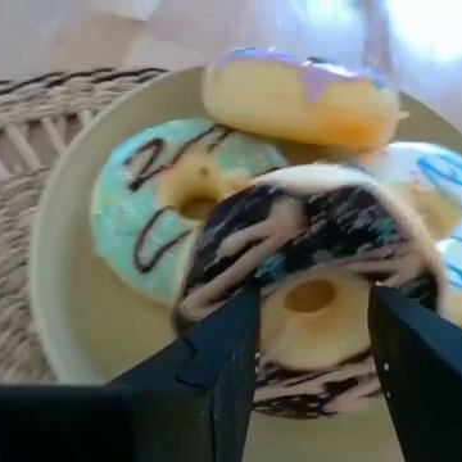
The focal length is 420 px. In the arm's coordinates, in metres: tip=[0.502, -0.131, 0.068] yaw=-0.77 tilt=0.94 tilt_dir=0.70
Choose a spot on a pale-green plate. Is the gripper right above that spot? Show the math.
Pale-green plate: pixel (71, 321)
Where the gripper would land: (305, 332)
Error right in the image ≈ -0.076 m
Error up in the image ≈ 0.010 m
Image right, in the arm's axes = (cos(yaw), sin(yaw)) = (cos(-0.77), sin(-0.77)) = (0.718, -0.696)
Image up, in the arm's axes = (-sin(yaw), cos(yaw)) = (0.696, 0.718)
Move = error right * image right + error up * image up = -0.076 * (0.718, -0.696) + 0.010 * (0.696, 0.718) = (-0.048, 0.060) m
Target = tip + move = (0.502, -0.131) + (-0.048, 0.060) = (0.454, -0.071) m
Length of the move = sqrt((-0.048)^2 + 0.060^2) = 0.077 m
Lined up (within 0.02 m)? 0.077 >= 0.02, so no
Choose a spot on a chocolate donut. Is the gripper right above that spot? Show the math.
Chocolate donut: pixel (309, 263)
Where the gripper would land: (305, 332)
Error right in the image ≈ -0.003 m
Error up in the image ≈ 0.009 m
Image right, in the arm's axes = (cos(yaw), sin(yaw)) = (cos(-0.77), sin(-0.77)) = (0.718, -0.696)
Image up, in the arm's axes = (-sin(yaw), cos(yaw)) = (0.696, 0.718)
Move = error right * image right + error up * image up = -0.003 * (0.718, -0.696) + 0.009 * (0.696, 0.718) = (0.004, 0.009) m
Target = tip + move = (0.502, -0.131) + (0.004, 0.009) = (0.506, -0.122) m
Length of the move = sqrt(0.004^2 + 0.009^2) = 0.010 m
Lined up (within 0.02 m)? 0.010 < 0.02, so yes
